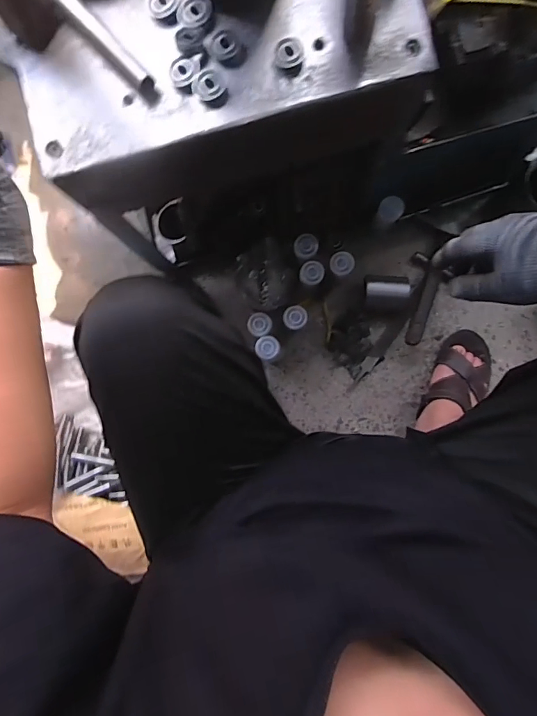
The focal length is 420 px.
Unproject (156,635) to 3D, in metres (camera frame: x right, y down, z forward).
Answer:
(-0.064, 0.159, 0.242)

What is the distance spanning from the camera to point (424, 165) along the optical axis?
870 millimetres

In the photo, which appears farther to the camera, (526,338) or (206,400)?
(526,338)

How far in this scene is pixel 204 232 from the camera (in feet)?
2.779

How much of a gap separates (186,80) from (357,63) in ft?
0.628

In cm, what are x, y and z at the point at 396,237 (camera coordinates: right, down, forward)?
(26.7, -25.1, 88.0)

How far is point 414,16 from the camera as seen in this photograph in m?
0.472

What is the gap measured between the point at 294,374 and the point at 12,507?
0.606 m

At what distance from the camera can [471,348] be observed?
848 mm

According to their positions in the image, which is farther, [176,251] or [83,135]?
[176,251]

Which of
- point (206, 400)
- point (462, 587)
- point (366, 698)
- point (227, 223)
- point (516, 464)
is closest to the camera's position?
point (366, 698)

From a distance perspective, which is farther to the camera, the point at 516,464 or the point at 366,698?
the point at 516,464

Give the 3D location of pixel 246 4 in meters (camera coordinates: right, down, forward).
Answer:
(-0.024, -0.392, 0.470)

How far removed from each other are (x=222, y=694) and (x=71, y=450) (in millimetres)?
717

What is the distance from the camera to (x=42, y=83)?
488 mm

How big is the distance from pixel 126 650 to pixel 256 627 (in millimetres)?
75

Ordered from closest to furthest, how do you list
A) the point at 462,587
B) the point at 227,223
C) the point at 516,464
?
the point at 462,587
the point at 516,464
the point at 227,223

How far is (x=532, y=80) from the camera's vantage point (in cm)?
59.1

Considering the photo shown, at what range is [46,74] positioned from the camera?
0.488 metres

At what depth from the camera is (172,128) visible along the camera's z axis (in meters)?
0.482

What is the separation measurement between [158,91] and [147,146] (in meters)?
0.062

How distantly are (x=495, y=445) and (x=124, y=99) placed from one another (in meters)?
0.583

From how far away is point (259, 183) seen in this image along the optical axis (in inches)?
30.75
